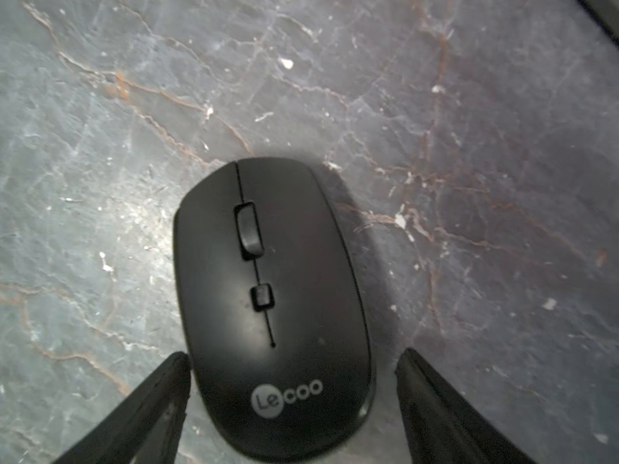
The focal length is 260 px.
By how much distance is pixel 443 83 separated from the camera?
10.0cm

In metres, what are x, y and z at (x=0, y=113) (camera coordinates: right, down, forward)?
(-0.125, -0.044, 0.095)

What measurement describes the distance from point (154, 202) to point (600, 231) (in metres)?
0.172

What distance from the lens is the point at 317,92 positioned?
0.099 metres

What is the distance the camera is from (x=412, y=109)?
101 millimetres

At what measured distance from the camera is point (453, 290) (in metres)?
0.105

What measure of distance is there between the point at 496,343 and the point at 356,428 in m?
0.066

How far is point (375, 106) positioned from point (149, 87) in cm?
8.9

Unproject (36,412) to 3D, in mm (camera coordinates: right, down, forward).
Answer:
(-114, 70, 102)

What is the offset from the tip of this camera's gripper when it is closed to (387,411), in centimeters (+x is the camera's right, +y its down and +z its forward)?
(3.6, 1.8, 1.0)

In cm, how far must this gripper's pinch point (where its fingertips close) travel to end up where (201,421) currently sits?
4.6

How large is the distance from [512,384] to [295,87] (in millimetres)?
136

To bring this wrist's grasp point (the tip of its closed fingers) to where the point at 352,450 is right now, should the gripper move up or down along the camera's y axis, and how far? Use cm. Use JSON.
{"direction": "down", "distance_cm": 3.3}

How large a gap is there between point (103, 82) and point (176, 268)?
78mm

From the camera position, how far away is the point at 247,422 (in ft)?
0.243

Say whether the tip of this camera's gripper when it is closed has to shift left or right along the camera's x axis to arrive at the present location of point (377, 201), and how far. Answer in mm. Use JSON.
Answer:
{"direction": "right", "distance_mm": 32}

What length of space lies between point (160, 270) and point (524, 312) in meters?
0.143

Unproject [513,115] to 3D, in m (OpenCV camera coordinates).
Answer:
(0.076, -0.041, 0.102)

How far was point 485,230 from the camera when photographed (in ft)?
0.341

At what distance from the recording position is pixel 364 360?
0.079 m

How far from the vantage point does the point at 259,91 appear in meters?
0.098

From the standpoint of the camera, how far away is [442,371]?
0.349ft
